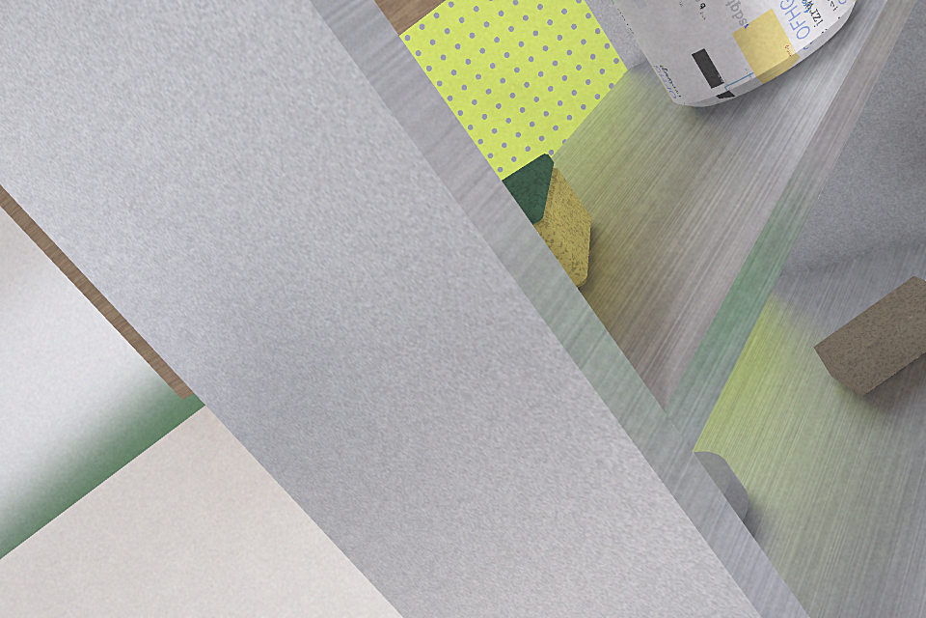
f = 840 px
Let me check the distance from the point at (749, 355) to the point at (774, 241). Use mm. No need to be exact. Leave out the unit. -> 292
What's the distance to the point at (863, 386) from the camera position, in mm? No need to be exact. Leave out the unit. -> 432
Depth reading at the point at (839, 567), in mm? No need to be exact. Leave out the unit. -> 360
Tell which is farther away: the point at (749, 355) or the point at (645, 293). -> point at (749, 355)
